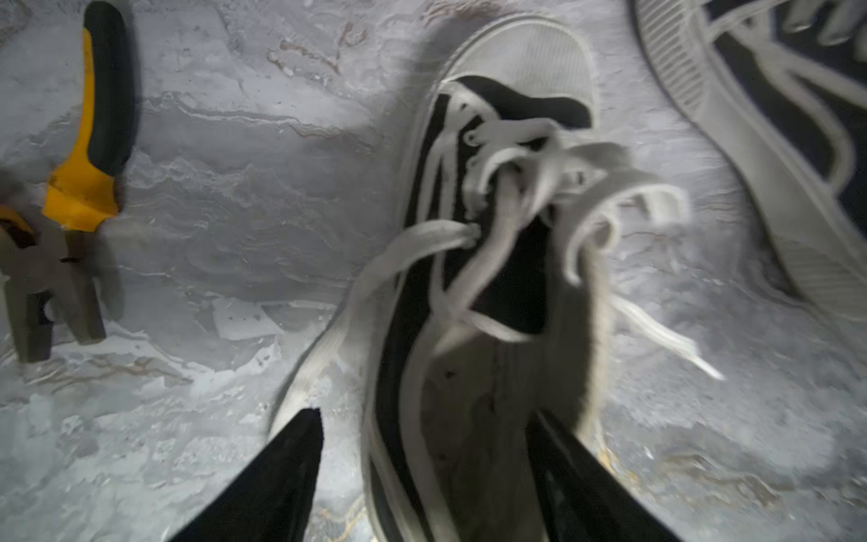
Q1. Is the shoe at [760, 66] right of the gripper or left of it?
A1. I'm going with right.

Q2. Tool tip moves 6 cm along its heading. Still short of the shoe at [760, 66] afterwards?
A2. Yes

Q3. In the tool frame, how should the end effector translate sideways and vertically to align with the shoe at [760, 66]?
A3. You'd move 16.5 cm right and 9.9 cm up.

